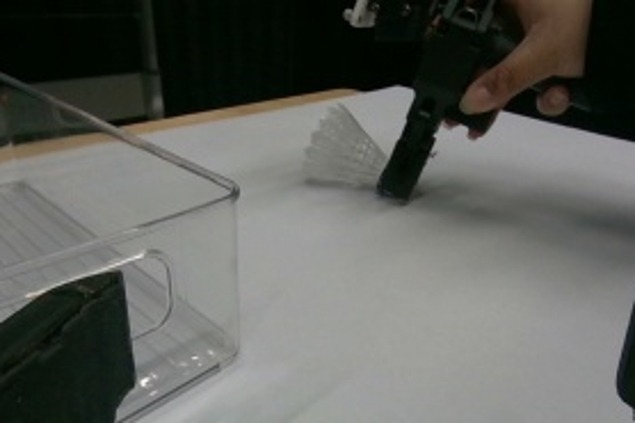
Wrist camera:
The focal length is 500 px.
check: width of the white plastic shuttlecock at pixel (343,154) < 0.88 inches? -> No
